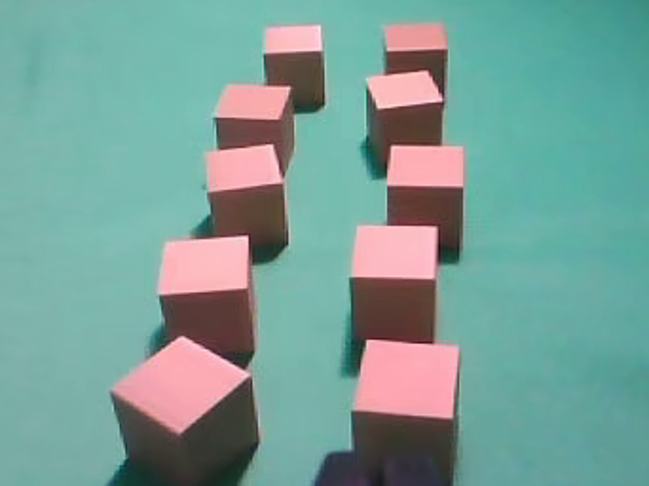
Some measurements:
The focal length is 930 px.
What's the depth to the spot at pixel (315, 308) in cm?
Approx. 34.3 cm
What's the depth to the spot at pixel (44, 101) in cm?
Approx. 49.4 cm
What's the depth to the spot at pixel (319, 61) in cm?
Approx. 46.7 cm
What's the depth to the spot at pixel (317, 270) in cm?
Approx. 36.1 cm
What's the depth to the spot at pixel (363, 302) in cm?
Approx. 31.9 cm
